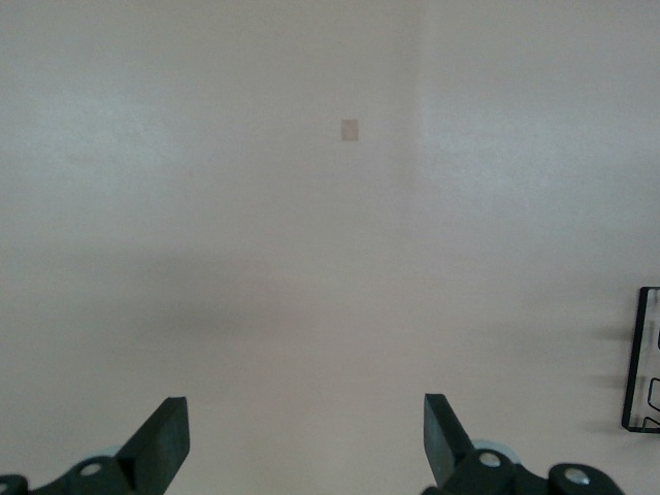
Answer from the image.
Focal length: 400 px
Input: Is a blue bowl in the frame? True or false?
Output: false
